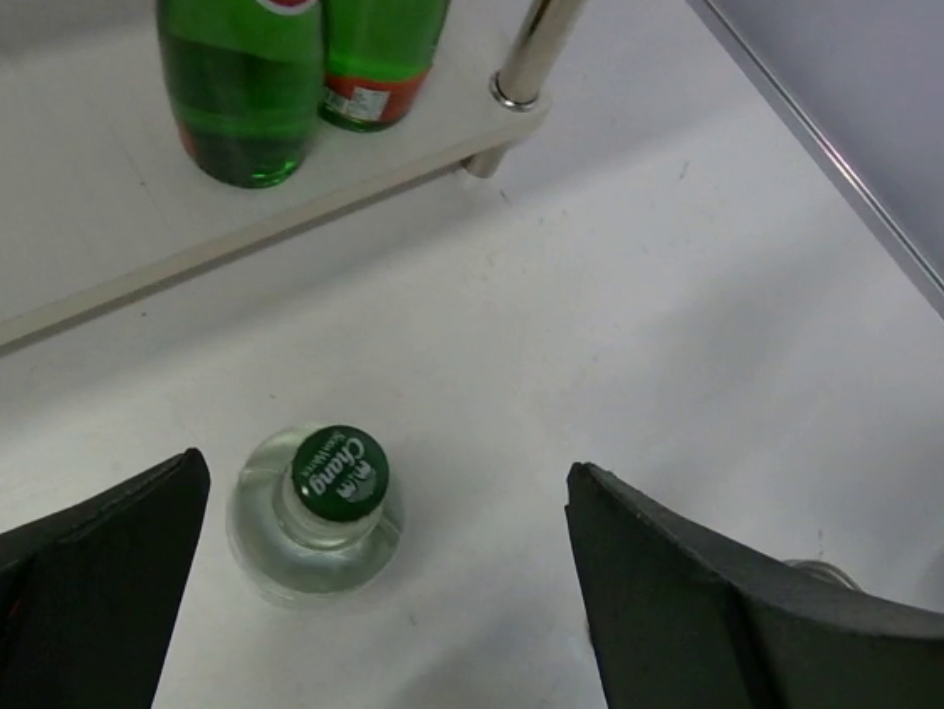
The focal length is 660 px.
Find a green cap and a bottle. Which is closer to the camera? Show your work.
Green cap: at (340, 471), depth ≈ 17.7 cm
Bottle: at (239, 47), depth ≈ 23.7 cm
Depths: 17.7 < 23.7
Answer: green cap
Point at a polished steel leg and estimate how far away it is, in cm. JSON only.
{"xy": [560, 17], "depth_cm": 32.3}
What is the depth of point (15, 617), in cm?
7.9
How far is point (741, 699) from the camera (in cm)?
7.1
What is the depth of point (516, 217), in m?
0.430
